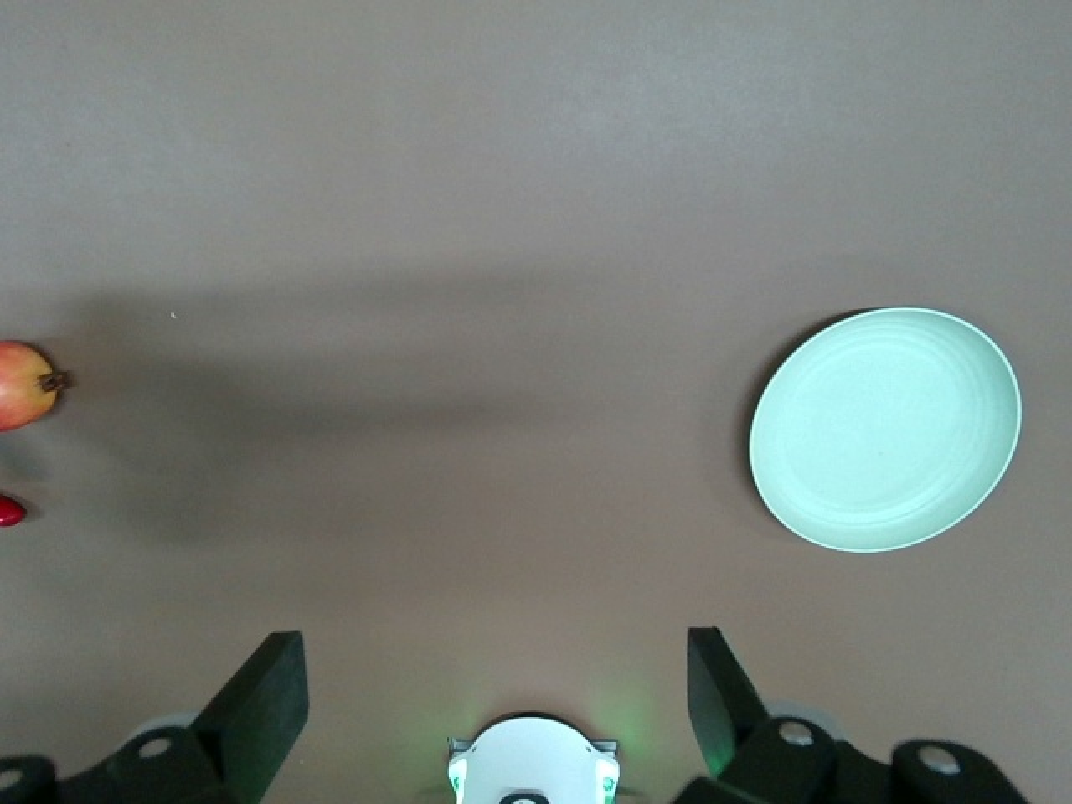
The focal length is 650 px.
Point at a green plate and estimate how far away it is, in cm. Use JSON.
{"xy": [888, 422], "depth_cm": 56.2}
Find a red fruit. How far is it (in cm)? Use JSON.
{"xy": [30, 386], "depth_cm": 54.9}
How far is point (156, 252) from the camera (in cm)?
55.1
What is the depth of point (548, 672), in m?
0.678
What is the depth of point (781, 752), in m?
0.099
